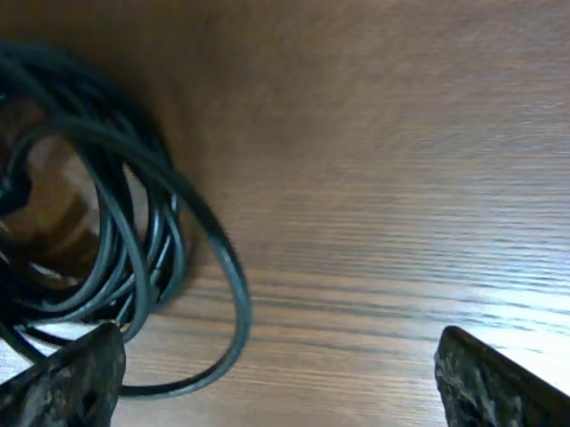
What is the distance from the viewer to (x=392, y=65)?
0.14 m

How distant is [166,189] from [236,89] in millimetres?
47

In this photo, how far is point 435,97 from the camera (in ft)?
0.45

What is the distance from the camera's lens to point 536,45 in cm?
12.9

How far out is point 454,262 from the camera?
0.507 ft

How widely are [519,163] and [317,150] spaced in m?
0.07

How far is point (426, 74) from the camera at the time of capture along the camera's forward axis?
0.14m

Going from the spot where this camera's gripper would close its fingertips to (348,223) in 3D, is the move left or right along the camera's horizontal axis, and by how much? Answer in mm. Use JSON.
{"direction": "right", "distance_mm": 27}

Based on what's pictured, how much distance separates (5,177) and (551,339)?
24.3cm

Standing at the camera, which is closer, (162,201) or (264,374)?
(162,201)

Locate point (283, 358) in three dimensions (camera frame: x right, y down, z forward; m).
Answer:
(-0.001, 0.068, 0.180)

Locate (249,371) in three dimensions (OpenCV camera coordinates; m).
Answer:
(-0.017, 0.076, 0.186)

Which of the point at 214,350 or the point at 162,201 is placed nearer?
the point at 162,201

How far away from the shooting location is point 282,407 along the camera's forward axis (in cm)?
18.9

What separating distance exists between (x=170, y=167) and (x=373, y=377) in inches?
5.10

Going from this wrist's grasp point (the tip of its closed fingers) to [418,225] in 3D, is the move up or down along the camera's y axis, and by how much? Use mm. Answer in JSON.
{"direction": "up", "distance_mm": 30}

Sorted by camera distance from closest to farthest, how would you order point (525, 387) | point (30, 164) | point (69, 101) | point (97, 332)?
point (525, 387) < point (97, 332) < point (69, 101) < point (30, 164)

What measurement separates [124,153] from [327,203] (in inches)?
3.13

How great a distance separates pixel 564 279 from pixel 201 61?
0.537 feet

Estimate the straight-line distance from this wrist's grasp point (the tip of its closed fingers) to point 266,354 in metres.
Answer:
0.09

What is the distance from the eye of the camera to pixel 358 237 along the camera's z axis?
158 millimetres

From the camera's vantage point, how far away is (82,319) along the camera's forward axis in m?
0.18

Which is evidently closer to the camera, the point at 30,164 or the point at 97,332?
the point at 97,332

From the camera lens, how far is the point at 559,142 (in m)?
0.14

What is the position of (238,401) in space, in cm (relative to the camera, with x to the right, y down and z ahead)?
(-2.4, 9.4, 19.2)

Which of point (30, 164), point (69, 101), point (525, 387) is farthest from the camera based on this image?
point (30, 164)

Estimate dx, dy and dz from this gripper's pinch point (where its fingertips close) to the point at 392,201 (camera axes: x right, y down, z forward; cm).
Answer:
(4.4, -3.9, 5.6)
